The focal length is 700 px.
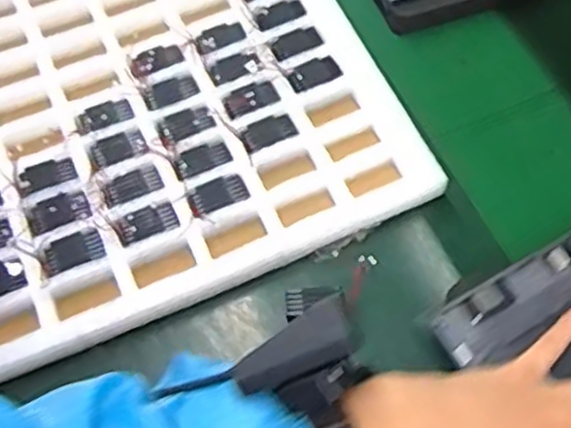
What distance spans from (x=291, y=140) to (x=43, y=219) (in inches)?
7.32

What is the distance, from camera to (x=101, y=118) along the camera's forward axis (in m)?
0.544

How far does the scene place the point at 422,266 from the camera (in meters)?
0.502

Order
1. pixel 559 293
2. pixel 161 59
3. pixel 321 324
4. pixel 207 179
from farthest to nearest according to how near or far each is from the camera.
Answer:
pixel 161 59 → pixel 207 179 → pixel 559 293 → pixel 321 324

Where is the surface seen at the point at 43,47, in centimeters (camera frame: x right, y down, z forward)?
(-19.6, -13.6, 58.4)

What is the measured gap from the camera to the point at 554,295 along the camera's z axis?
0.463 metres

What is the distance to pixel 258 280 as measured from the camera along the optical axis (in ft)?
1.662

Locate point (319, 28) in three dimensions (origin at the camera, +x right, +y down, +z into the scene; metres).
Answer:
(0.028, -0.151, 0.572)

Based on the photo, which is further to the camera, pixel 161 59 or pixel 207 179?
pixel 161 59

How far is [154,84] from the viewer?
1.828ft

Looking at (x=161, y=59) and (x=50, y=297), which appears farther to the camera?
(x=161, y=59)

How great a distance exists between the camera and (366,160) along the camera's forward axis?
0.518m

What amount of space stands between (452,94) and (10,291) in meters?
0.376

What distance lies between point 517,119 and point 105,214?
13.30 inches

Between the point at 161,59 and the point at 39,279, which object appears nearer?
the point at 39,279

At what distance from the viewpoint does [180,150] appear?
52.6cm

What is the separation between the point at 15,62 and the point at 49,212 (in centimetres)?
15.0

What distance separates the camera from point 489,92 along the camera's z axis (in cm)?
58.6

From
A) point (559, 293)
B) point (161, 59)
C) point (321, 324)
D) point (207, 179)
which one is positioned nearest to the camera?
point (321, 324)

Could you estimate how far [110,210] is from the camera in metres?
0.507

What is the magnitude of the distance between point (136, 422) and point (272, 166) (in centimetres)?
22.1

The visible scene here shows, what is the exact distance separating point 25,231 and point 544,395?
1.171 feet

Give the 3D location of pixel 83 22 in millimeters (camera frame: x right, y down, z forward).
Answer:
(-167, -159, 595)
